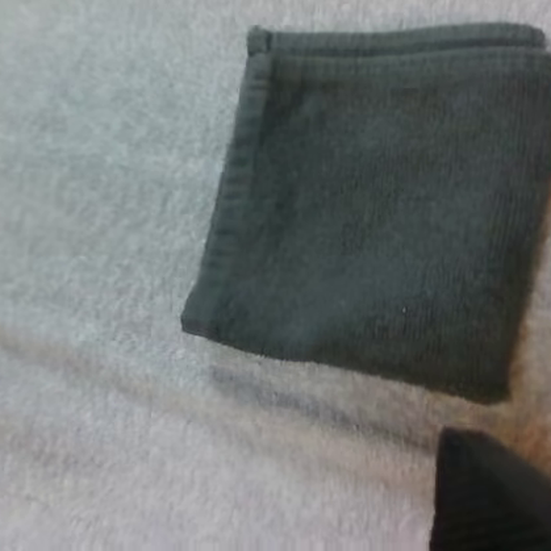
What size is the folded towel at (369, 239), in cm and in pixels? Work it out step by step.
Physical size ≈ 16.4 cm
Opposite edges: (342, 367), (415, 29)
Apparent size = √((415 − 342)² + (367 − 29)²) = 346 px
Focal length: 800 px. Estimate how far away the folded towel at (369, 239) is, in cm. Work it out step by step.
Depth = focal length × physical size ÷ apparent size = 800 × 16.4 ÷ 346 = 37.9 cm
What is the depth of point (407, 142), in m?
0.37
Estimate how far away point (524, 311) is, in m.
0.34
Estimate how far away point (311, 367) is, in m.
0.38
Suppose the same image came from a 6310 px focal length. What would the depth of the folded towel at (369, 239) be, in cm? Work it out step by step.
Depth = focal length × physical size ÷ apparent size = 6310 × 16.4 ÷ 346 = 299.1 cm
